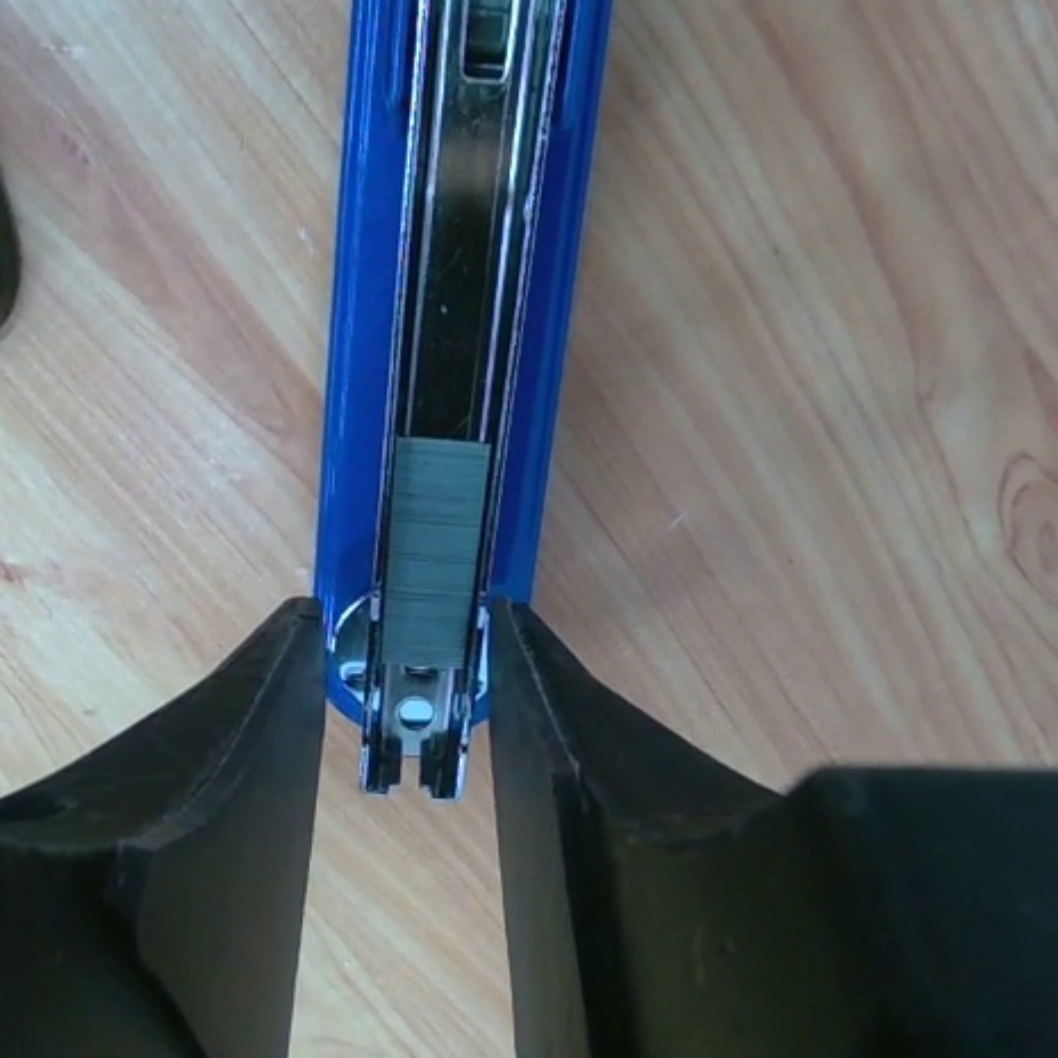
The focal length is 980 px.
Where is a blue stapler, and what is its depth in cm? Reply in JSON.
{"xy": [476, 51], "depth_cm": 10.7}
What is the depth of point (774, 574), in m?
0.166
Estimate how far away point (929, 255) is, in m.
0.141
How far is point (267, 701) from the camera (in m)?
0.100
